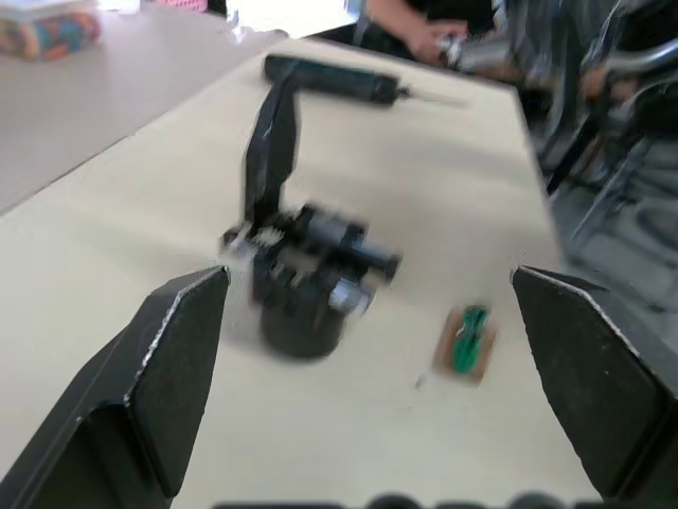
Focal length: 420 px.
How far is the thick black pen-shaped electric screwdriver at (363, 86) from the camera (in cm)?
47.4
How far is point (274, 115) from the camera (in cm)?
17.4
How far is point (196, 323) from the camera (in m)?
0.08
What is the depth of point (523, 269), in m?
0.10
